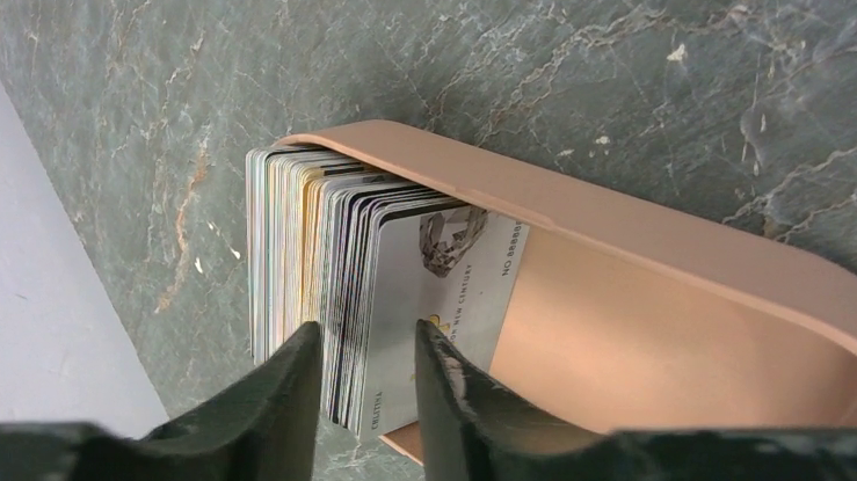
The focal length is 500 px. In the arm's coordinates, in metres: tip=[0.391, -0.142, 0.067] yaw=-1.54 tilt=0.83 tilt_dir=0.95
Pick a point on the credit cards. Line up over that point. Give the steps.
Credit cards: pixel (338, 246)
Where the gripper would land: (366, 331)
Error right in the image ≈ -0.005 m
Error up in the image ≈ 0.027 m
Image right, in the arm's axes = (cos(yaw), sin(yaw)) = (cos(-1.54), sin(-1.54)) = (0.031, -1.000)
Image up, in the arm's axes = (-sin(yaw), cos(yaw)) = (1.000, 0.031)
Move = error right × image right + error up × image up = -0.005 × (0.031, -1.000) + 0.027 × (1.000, 0.031) = (0.027, 0.006) m
Target = tip + move = (0.391, -0.142) + (0.027, 0.006) = (0.418, -0.136) m
Distance to move = √(0.027² + 0.006²) = 0.028 m
Lined up before the move (within 0.02 m)? 0.028 ≥ 0.02, so no
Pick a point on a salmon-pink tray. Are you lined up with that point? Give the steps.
Salmon-pink tray: pixel (662, 304)
Where the gripper would land: (366, 331)
Error right in the image ≈ 0.066 m
Error up in the image ≈ 0.012 m
Image right, in the arm's axes = (cos(yaw), sin(yaw)) = (cos(-1.54), sin(-1.54)) = (0.031, -1.000)
Image up, in the arm's axes = (-sin(yaw), cos(yaw)) = (1.000, 0.031)
Move = error right × image right + error up × image up = 0.066 × (0.031, -1.000) + 0.012 × (1.000, 0.031) = (0.014, -0.066) m
Target = tip + move = (0.391, -0.142) + (0.014, -0.066) = (0.405, -0.208) m
Distance to move = √(0.014² + (-0.066)²) = 0.067 m
Lined up (within 0.02 m)? 0.067 ≥ 0.02, so no
